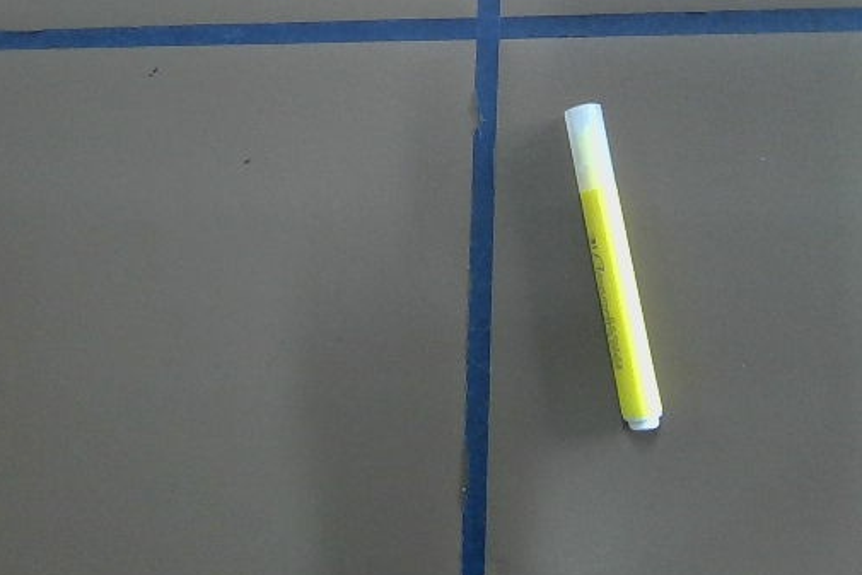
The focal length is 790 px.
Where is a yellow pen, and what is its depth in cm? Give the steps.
Pixel: (613, 267)
Edges: (580, 107), (645, 429)
Apparent span = sqrt((645 - 580)**2 + (429 - 107)**2) = 328 px
True span ~ 13.2 cm
Distance = focal length * true span / apparent span = 790 * 13.2 / 328 = 31.8 cm
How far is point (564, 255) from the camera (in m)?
0.34
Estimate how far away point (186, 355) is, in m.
0.36
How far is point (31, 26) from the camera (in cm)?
38.9
